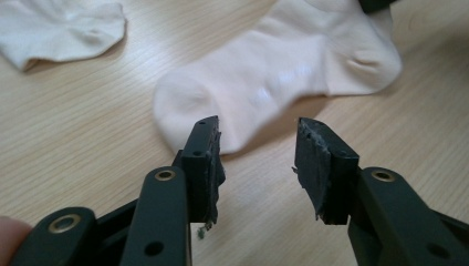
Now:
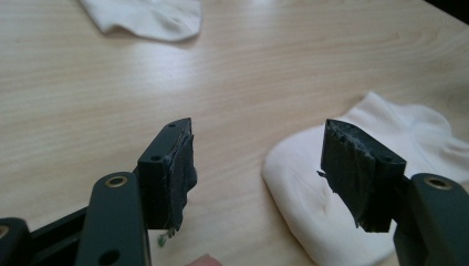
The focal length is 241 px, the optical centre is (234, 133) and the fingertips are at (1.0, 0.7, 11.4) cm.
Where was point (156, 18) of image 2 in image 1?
[74, 36]
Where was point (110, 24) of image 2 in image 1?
[25, 60]
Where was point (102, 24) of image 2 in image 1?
[17, 63]
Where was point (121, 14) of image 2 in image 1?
[34, 44]
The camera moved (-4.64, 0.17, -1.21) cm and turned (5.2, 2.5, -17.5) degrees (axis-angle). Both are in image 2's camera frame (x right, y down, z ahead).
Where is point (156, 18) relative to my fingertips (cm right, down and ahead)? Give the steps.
Same point in image 1: (74, 36)
Lens distortion: small
Without the rotation = (74, 36) rotated by (-5.2, -2.5, 17.5) degrees = (99, 14)
Parallax in x = 99 - 156 = -57 px
Pixels from centre = 99 - 234 = -135 px
Depth = (focal length · move right - pixels from centre · move ahead) / parallax = (241 · (-4.64) - (-135) · (-1.21)) / (-57) = (-1118.24 - 163.35) / (-57) = -1281.59 / (-57) = 22.5 cm
Right of the camera = (x - centre x) · depth / focal length = (156 - 234) · 22.5 / 241 = -7.3 cm
Down from the camera = (y - centre y) · depth / focal length = (18 - 133) · 22.5 / 241 = -10.7 cm
Offset = (right, down, depth) - fingertips = (-7.3, -10.7, 22.5) - (1.0, 0.7, 11.4) = (-8.3, -11.4, 11.1) cm
If I closed now, would that point be between the fingertips? no
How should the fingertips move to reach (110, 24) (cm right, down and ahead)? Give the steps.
Same point in image 1: (25, 60)
Lens distortion: small
Without the rotation = (25, 60) rotated by (-5.2, -2.5, 17.5) degrees = (43, 20)
Parallax in x = 43 - 110 = -67 px
Pixels from centre = 43 - 234 = -191 px
Depth = (focal length · move right - pixels from centre · move ahead) / parallax = (241 · (-4.64) - (-191) · (-1.21)) / (-67) = (-1118.24 - 231.11) / (-67) = -1349.35 / (-67) = 20.1 cm
Right of the camera ≈ -10.5 cm
Down from the camera ≈ -9.1 cm
Offset = (right, down, depth) - fingertips = (-10.5, -9.1, 20.1) - (1.0, 0.7, 11.4) = (-11.5, -9.8, 8.7) cm
If I closed now, would that point be between the fingertips? no
